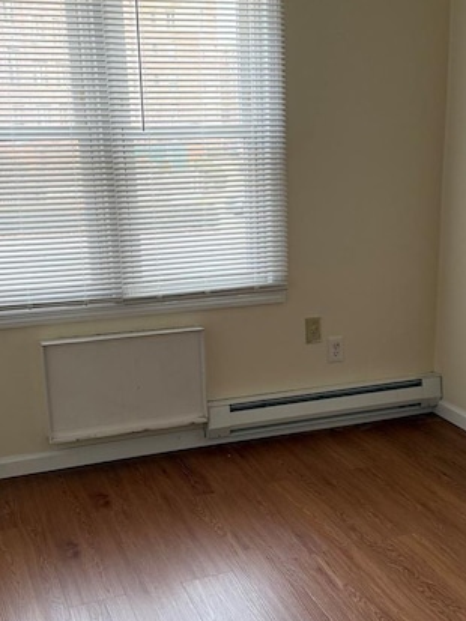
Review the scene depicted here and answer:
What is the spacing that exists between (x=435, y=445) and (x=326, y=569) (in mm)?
1178

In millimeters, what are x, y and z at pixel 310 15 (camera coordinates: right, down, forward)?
(324, -1206, 3547)

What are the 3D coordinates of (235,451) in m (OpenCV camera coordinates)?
(0.01, 0.63, 3.70)

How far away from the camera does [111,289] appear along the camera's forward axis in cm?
347

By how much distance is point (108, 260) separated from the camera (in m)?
3.45

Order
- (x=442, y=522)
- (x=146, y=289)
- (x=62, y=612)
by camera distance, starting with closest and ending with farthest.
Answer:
(x=62, y=612)
(x=442, y=522)
(x=146, y=289)

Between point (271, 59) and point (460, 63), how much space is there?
857mm

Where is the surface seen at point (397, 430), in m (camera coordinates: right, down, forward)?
(0.77, 0.56, 3.87)

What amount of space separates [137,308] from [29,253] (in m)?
0.48

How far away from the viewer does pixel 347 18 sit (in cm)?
360

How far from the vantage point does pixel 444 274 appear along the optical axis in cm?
396

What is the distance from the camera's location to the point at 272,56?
351 cm

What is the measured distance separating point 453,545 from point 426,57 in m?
2.13

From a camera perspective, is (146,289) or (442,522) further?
(146,289)

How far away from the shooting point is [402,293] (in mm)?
3948

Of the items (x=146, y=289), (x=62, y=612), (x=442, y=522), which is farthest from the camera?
(x=146, y=289)

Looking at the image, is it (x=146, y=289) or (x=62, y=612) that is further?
(x=146, y=289)

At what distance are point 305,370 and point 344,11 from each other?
5.09 feet

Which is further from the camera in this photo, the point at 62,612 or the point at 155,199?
the point at 155,199

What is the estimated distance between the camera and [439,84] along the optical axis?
3.79m

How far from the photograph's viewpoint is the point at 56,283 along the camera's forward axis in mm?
3400

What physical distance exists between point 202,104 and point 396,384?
5.13 feet

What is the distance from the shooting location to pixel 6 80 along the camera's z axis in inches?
126
